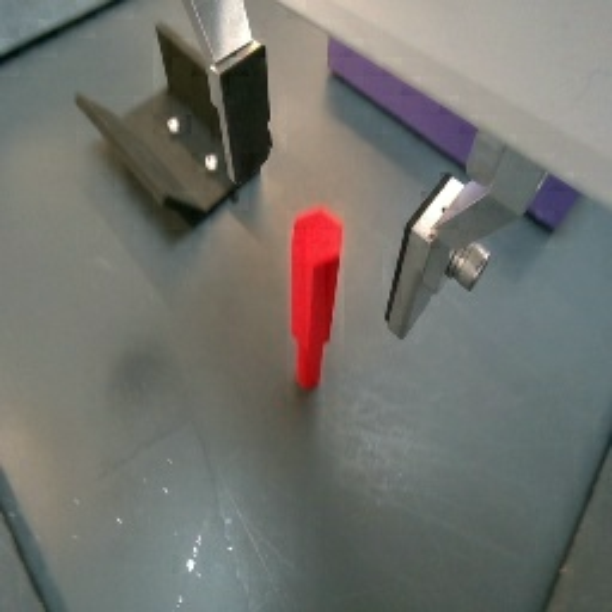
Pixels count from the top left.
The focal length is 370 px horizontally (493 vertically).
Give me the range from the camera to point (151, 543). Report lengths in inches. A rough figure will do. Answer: Somewhere near 8 in.
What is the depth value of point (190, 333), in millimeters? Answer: The camera is 246 mm from point (190, 333).
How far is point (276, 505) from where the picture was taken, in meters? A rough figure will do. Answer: Roughly 0.20 m from the viewpoint.
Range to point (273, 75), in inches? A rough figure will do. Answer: I'd say 14 in.
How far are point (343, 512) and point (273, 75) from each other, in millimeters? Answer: It comes to 306 mm.
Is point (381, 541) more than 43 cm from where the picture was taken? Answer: No
